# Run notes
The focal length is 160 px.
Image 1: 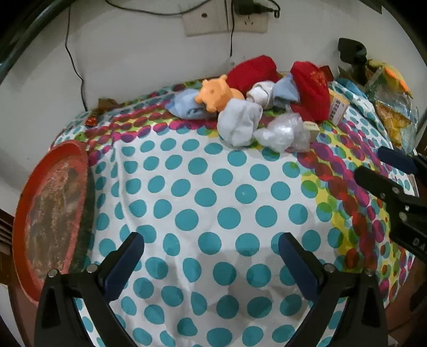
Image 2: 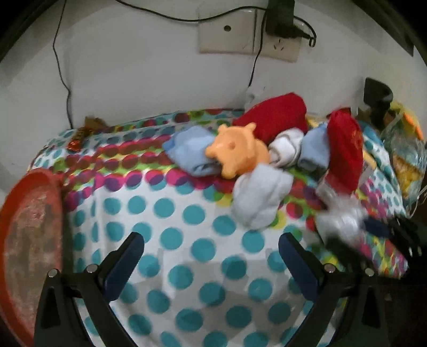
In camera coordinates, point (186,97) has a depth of 26.2 cm.
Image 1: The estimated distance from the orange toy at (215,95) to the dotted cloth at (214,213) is 14.9 cm.
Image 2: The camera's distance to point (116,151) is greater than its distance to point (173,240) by 7.4 cm.
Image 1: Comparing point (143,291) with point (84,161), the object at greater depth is point (84,161).
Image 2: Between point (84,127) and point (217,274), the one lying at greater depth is point (84,127).
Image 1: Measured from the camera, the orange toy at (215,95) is 19.2 cm away.
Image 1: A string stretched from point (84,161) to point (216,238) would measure 21.4 cm.
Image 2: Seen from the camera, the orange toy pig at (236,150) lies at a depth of 14.9 cm.
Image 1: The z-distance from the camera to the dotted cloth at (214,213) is 17.6 cm.
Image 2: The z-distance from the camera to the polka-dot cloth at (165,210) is 17.6 cm.
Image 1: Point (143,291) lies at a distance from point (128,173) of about 15.6 cm.
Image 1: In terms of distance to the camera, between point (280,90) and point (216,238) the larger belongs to point (280,90).
